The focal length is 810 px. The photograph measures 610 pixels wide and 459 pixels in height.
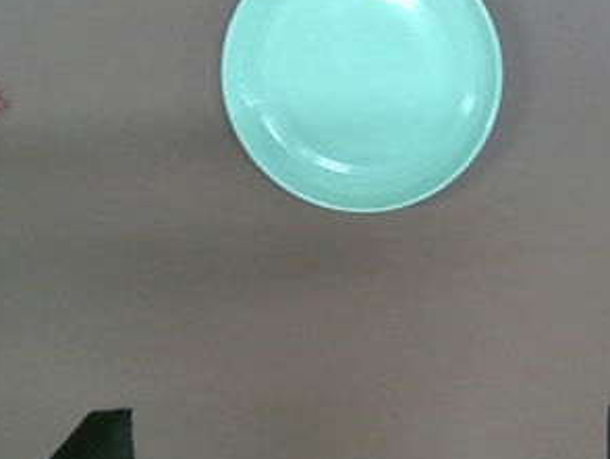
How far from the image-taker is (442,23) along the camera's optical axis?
561mm

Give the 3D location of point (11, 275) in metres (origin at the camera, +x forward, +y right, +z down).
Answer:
(0.672, -0.225, 0.033)

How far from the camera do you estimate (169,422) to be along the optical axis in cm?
68.7

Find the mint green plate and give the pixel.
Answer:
(362, 71)

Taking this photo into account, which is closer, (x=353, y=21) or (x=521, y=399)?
(x=353, y=21)

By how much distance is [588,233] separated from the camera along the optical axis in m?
0.590

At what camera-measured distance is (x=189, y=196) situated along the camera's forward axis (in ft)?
2.070

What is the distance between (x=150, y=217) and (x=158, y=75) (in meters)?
0.109

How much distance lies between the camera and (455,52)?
1.857ft

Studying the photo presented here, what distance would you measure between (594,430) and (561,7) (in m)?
0.333

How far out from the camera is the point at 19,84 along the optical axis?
24.67 inches

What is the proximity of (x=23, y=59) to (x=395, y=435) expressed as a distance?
406 mm

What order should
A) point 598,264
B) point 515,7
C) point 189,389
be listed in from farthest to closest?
1. point 189,389
2. point 598,264
3. point 515,7

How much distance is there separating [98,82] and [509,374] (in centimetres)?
38.5

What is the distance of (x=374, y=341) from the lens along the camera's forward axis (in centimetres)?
64.1

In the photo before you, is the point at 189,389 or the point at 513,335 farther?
the point at 189,389

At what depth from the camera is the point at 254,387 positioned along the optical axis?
667mm

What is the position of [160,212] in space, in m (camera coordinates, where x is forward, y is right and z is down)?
(0.638, -0.108, -0.014)
